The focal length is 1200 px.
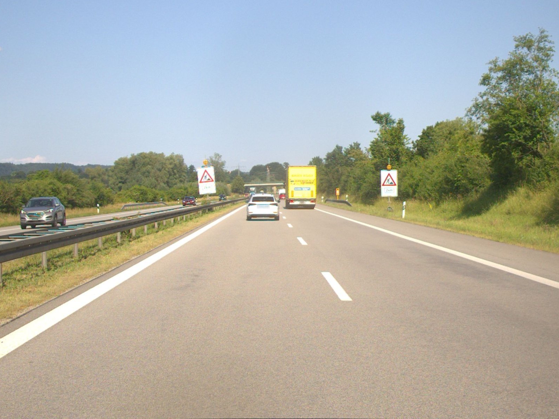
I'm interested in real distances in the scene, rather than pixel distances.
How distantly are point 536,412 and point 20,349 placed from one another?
17.2ft

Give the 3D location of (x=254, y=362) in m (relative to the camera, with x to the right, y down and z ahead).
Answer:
(-0.22, 1.35, 10.65)

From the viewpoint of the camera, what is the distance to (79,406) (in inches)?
332

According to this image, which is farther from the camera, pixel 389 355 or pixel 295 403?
pixel 389 355

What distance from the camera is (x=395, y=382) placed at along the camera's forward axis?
959cm

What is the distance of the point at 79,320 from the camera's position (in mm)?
13953

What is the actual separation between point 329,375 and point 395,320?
4.16m

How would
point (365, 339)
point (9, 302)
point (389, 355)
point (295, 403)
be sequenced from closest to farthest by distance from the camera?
point (295, 403) < point (389, 355) < point (365, 339) < point (9, 302)

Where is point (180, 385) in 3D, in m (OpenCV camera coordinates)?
(-0.78, 1.37, 9.39)

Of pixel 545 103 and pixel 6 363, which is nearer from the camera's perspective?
pixel 6 363

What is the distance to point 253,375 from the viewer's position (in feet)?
32.3

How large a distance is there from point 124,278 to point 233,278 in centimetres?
187

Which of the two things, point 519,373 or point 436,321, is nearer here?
point 519,373

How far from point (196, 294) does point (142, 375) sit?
295 inches

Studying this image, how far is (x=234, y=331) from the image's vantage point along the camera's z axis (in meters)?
12.9

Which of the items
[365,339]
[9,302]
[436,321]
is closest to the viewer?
[365,339]

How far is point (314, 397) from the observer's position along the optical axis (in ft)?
29.0

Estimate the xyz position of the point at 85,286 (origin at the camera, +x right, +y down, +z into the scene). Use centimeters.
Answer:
(-307, 121, 1890)

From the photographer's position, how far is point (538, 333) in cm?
1276

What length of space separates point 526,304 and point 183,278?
6.65m

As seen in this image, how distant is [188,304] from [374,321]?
3.07 m

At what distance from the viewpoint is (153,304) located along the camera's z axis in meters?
15.8

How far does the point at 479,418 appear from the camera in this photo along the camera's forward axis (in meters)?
8.17
